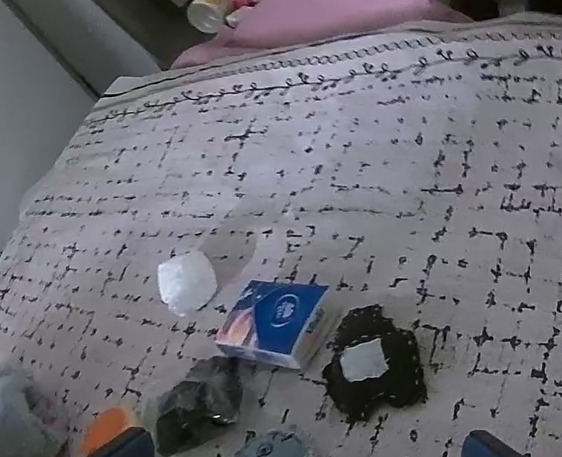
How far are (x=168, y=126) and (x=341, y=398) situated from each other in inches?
15.38

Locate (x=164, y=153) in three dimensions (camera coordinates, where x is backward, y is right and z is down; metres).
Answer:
(-0.562, -0.120, -0.078)

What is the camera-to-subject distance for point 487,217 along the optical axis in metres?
0.324

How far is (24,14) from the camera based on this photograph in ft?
4.904

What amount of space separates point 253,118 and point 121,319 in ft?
0.723

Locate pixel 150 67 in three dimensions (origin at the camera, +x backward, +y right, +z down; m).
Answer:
(-1.499, -0.367, -0.462)

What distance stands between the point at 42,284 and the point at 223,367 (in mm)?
311

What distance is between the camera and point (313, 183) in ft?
1.390

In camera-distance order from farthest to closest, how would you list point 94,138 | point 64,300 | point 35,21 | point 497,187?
point 35,21
point 94,138
point 64,300
point 497,187

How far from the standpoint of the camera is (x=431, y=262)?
32.2cm

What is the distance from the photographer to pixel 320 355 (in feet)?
1.054

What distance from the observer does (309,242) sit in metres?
0.392

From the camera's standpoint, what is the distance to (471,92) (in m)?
0.392

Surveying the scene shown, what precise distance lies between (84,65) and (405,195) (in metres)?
1.510

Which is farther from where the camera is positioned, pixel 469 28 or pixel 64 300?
pixel 64 300

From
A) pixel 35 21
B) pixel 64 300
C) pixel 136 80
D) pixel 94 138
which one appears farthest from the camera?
pixel 35 21

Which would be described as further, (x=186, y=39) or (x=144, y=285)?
(x=186, y=39)

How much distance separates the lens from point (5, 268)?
2.026 ft

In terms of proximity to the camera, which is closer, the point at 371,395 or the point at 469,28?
the point at 371,395

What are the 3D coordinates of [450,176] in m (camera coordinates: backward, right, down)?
(-0.365, 0.114, -0.037)

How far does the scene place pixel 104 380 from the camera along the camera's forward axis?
16.78 inches

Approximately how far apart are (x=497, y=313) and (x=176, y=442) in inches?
7.84

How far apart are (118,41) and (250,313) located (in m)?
1.332
